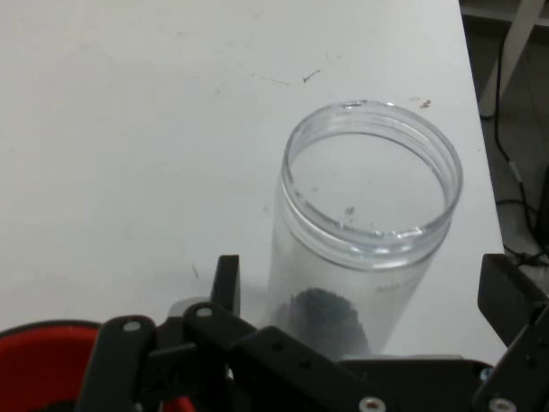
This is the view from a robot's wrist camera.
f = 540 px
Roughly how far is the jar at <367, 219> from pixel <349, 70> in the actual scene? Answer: 0.297 m
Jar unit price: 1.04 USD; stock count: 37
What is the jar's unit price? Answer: The jar's unit price is 1.04 USD.
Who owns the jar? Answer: I can't tell from the photo who owns the jar.
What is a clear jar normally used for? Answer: Storing things
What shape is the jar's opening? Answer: Round
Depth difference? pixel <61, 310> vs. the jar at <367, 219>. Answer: 0.129 m
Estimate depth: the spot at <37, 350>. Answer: 0.267 m
